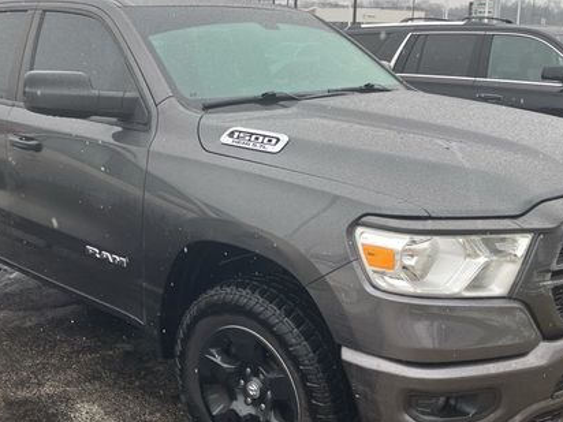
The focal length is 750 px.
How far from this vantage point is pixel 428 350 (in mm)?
2225

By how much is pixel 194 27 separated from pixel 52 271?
1357 mm

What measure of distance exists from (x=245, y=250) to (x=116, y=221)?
713mm

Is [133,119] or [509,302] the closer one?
[509,302]

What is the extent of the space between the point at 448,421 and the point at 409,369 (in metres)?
0.22

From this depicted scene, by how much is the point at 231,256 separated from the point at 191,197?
0.90 ft

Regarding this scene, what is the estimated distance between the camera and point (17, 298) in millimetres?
4939

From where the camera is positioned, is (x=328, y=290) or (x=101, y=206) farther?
(x=101, y=206)

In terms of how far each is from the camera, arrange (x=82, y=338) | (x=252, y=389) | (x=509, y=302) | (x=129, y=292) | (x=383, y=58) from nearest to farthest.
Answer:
(x=509, y=302), (x=252, y=389), (x=129, y=292), (x=82, y=338), (x=383, y=58)

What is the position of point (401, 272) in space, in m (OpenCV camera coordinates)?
(0.36, 0.18, 2.26)

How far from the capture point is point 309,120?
9.73 feet

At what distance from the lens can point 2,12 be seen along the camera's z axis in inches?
165

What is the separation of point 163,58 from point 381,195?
4.40ft

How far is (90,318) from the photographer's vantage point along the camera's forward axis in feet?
15.0

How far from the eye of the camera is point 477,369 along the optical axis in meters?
2.25

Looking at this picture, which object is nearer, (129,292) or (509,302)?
(509,302)

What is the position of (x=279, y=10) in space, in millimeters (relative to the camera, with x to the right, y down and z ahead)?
(-13, -1124, 4194)

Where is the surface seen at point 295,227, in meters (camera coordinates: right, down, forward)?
(0.05, 0.05, 2.45)

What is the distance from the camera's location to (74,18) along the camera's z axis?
3.66m

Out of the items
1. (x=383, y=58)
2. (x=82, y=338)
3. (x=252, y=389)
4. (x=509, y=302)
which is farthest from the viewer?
(x=383, y=58)

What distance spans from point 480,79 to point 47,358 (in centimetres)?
533

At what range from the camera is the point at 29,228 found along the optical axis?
12.0 ft

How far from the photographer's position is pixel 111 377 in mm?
3816
